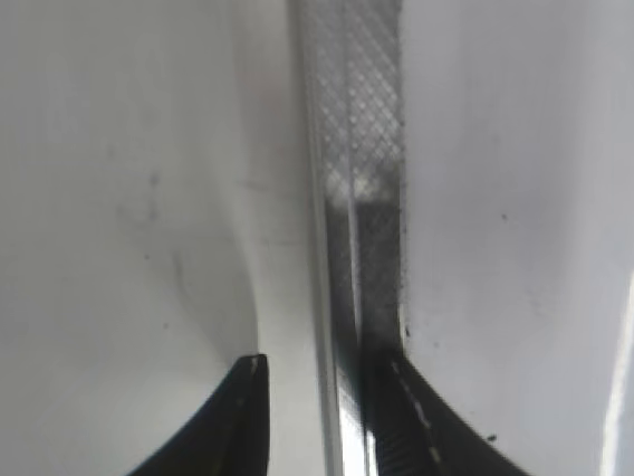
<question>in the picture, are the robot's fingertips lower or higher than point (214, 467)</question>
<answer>In the picture, the robot's fingertips appear higher than point (214, 467).</answer>
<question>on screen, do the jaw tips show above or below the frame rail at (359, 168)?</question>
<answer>In the picture, the jaw tips are below the frame rail at (359, 168).</answer>
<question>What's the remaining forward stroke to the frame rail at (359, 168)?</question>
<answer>12 millimetres or so.</answer>
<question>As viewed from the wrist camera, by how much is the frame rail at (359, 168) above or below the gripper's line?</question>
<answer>51 millimetres up in the tool frame.</answer>
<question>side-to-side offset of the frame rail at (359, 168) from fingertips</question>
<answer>It comes to 9 millimetres to the right.</answer>
